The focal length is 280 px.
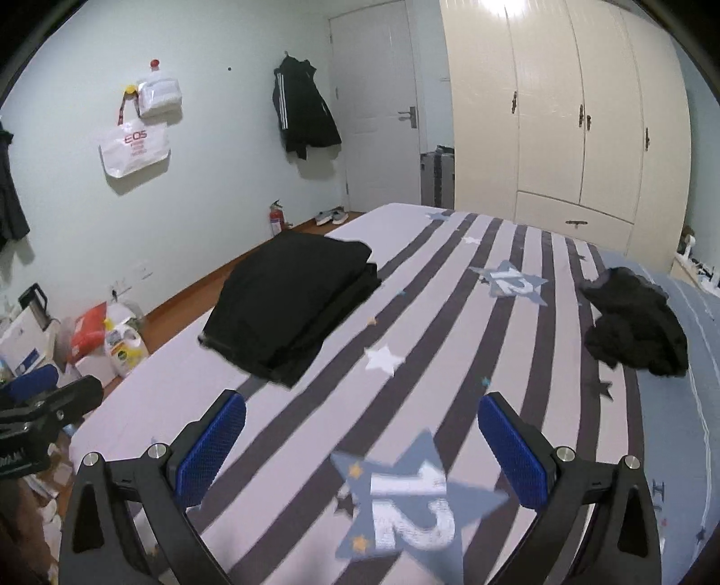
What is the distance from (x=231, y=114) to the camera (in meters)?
1.471

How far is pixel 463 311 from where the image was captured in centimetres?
54.1

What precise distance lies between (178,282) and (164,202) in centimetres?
55.4

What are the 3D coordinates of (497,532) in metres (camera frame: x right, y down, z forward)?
(0.153, 0.244, 0.210)

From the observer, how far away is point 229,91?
53.77 inches

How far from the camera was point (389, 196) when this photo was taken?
2.434m

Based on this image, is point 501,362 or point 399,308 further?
point 399,308

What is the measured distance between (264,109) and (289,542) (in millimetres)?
2448

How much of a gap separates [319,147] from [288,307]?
7.472 feet

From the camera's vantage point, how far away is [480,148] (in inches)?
51.54

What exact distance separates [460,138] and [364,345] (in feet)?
4.933

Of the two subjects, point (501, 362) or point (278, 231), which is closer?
point (501, 362)

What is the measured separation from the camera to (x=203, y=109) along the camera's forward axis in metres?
1.277

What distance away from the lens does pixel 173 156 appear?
125.9 cm

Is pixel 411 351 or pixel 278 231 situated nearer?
pixel 411 351

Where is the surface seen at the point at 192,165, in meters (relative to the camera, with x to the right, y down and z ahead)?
(-1.099, -0.971, 1.406)

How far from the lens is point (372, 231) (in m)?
0.934
